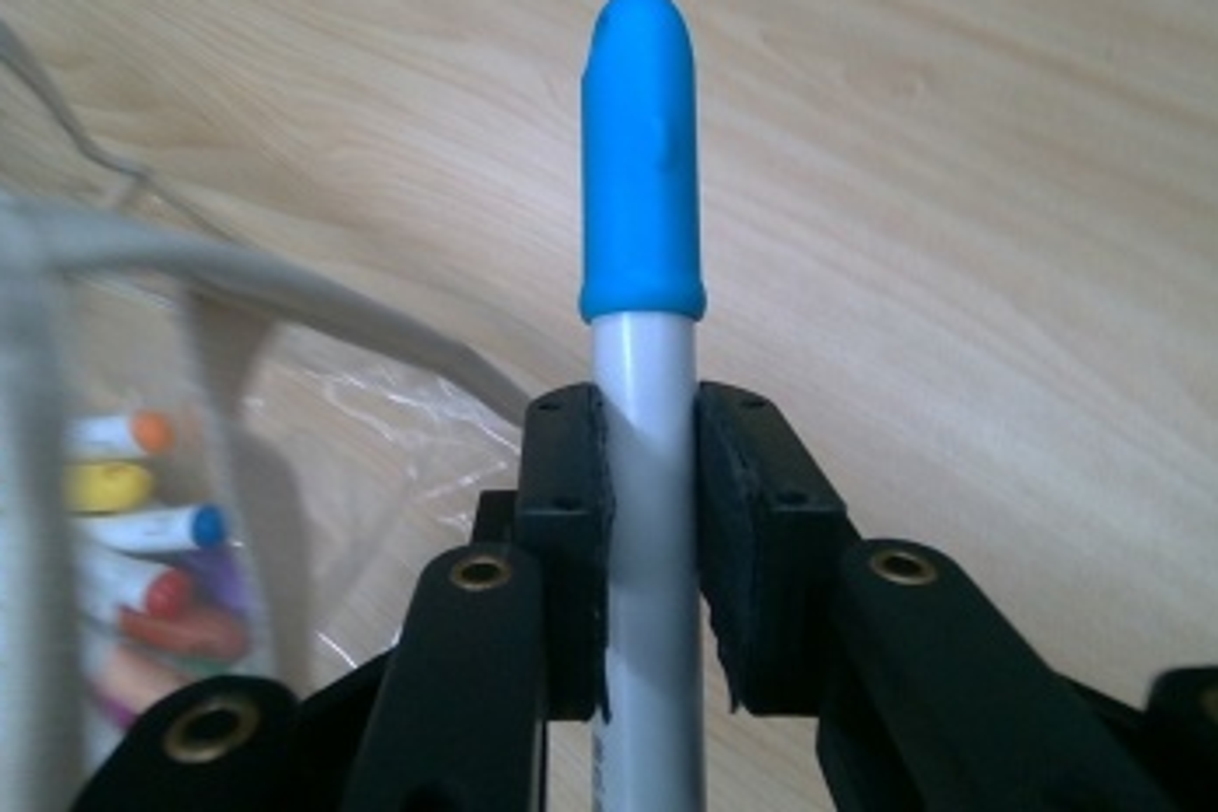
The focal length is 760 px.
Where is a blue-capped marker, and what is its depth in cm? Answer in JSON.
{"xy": [638, 292], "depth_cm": 10.4}
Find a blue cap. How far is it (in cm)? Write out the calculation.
Position in the image: (638, 173)
Opposite edges: (584, 154), (696, 151)
Span in pixels = √((696 - 584)² + (154 - 151)²) = 112 px
Real span ≈ 1.7 cm
Distance from the camera = focal length · real span / span in pixels = 760 · 1.7 / 112 = 11.5 cm
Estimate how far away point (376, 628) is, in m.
0.262
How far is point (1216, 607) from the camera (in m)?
0.228
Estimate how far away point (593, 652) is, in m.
0.077
